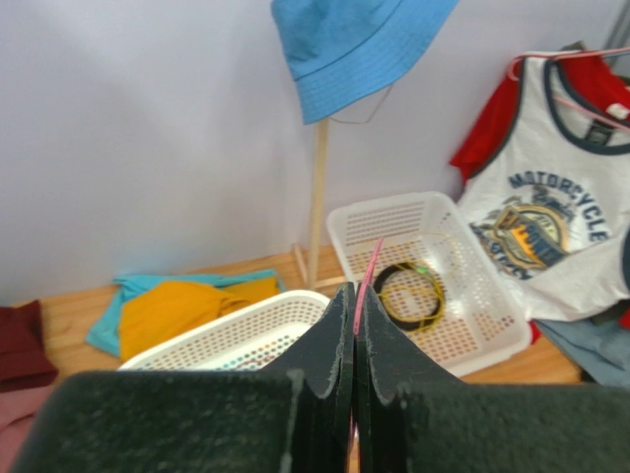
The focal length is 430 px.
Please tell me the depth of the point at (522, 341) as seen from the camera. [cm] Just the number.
65.6

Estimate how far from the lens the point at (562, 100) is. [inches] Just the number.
26.5

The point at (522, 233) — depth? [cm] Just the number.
74.9

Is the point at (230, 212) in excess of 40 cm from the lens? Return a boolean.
true

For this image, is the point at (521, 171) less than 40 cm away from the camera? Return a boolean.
false

